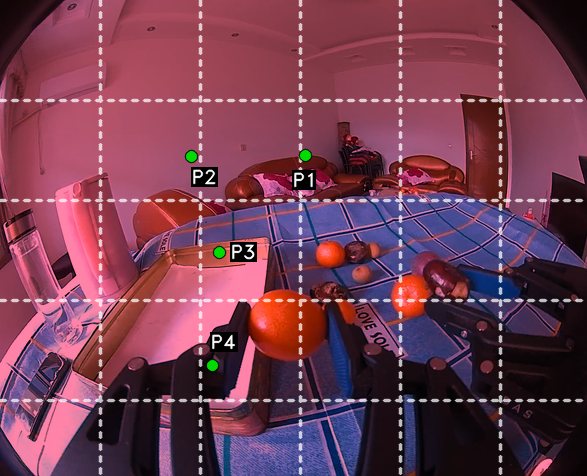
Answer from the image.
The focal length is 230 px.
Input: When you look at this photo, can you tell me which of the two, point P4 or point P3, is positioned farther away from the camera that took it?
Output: point P3
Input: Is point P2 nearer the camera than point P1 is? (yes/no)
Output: yes
